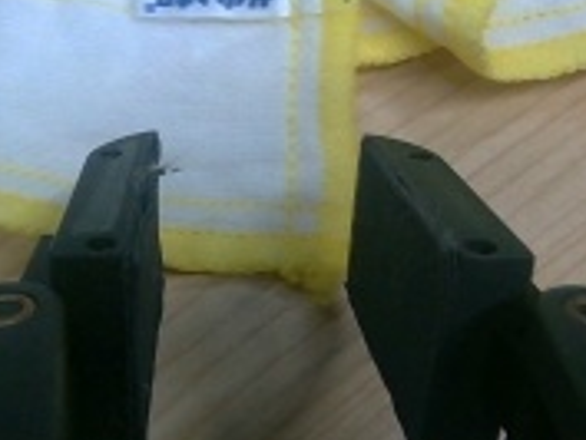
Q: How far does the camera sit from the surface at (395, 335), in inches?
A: 3.4
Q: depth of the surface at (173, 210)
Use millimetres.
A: 118
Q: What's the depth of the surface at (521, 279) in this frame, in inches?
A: 2.9
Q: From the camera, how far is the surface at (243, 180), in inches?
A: 4.8
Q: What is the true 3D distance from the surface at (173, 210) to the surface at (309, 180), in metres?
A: 0.024
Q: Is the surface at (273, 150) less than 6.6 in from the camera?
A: Yes.
